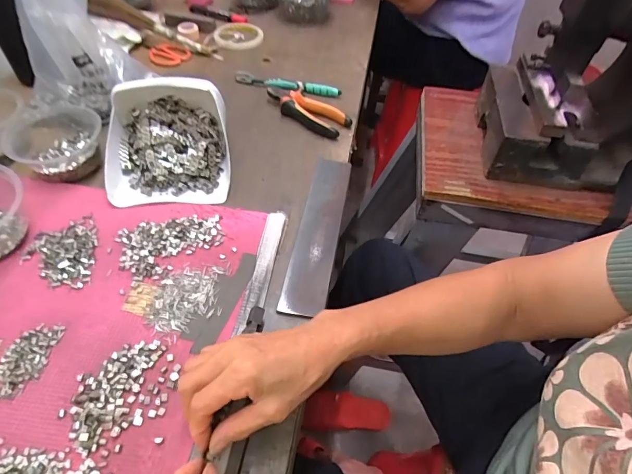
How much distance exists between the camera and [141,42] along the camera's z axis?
75.8 centimetres

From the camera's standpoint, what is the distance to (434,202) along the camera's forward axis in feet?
1.997

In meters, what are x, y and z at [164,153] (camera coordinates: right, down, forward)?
(-0.194, -0.107, 0.509)

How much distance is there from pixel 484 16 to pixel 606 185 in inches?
25.84

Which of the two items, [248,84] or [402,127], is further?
[402,127]

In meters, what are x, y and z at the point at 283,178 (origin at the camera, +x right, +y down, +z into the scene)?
(-0.044, -0.080, 0.545)

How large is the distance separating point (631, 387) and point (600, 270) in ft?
0.295

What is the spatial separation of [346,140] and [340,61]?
240mm

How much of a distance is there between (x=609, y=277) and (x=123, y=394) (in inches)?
15.96

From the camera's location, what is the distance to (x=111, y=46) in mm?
618

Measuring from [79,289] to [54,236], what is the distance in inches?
3.04

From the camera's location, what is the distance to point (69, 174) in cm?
50.4

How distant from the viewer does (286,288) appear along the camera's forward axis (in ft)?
1.404

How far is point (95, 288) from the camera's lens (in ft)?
1.367

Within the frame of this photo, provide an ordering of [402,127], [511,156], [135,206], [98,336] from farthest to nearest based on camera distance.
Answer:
[402,127]
[511,156]
[135,206]
[98,336]

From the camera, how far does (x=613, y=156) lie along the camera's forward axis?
22.88 inches

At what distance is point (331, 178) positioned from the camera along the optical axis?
538 mm

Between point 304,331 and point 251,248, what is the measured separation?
15.7 cm

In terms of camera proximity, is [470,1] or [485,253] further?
[485,253]

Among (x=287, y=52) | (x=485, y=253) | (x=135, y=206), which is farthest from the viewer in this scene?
(x=485, y=253)

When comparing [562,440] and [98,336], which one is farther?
[98,336]

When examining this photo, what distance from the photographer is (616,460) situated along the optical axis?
0.763ft

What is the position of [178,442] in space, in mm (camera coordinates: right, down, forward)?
(-114, 170, 328)
